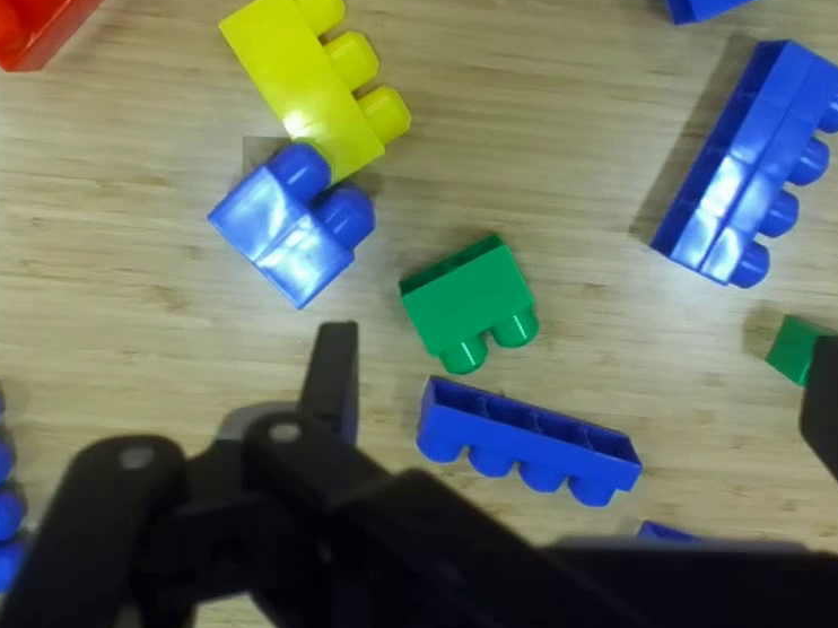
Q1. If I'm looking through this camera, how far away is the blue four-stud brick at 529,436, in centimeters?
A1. 45.5 cm

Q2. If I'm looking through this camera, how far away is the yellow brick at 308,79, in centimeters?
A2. 39.8 cm

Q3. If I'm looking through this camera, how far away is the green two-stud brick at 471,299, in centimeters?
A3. 43.6 cm

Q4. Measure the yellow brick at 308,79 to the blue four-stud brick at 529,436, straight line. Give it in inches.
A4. 8.8 in

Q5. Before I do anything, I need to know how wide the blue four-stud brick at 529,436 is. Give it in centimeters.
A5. 4.2 cm

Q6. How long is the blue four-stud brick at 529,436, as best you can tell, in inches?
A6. 5.1 in

